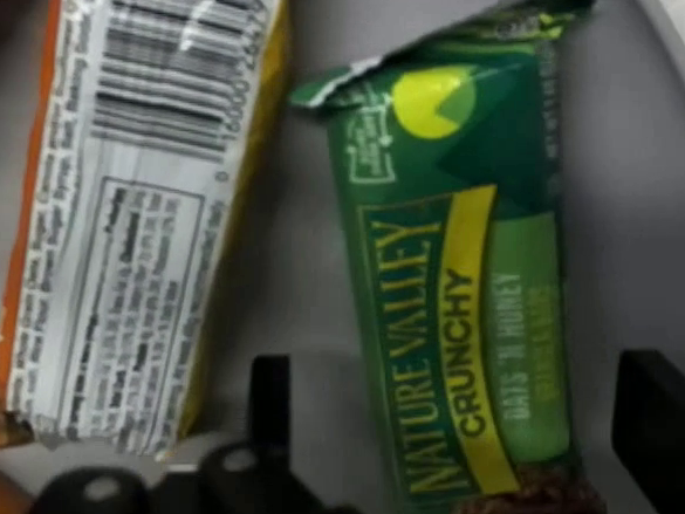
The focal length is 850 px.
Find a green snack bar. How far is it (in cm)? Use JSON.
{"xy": [439, 112], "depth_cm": 14.8}
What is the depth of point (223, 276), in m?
0.16
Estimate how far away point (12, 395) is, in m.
0.16
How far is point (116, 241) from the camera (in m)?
0.15
